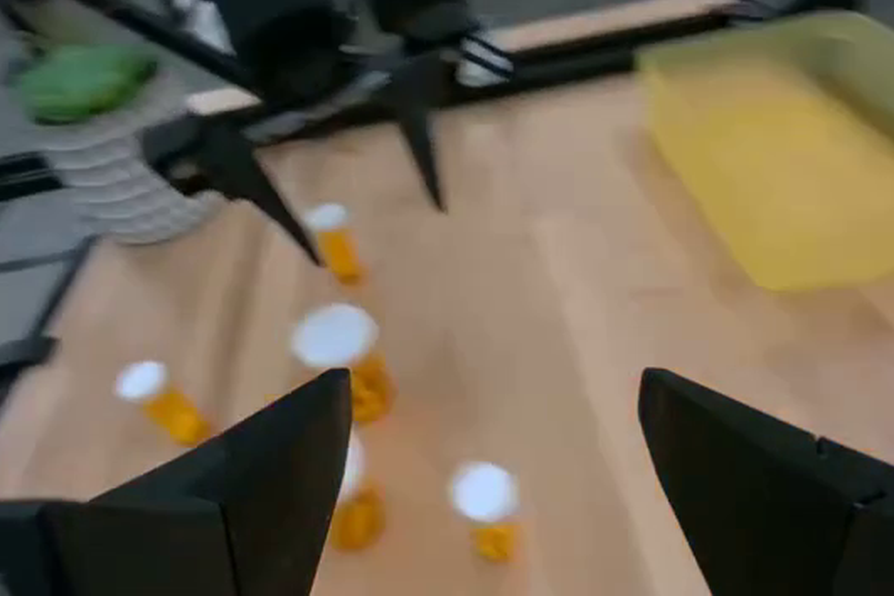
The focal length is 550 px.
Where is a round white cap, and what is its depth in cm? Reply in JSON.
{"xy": [335, 332], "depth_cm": 31.0}
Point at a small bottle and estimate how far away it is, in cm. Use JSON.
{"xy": [482, 485], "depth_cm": 23.8}
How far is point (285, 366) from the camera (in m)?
0.385
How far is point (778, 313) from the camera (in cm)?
34.5
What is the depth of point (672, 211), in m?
0.426
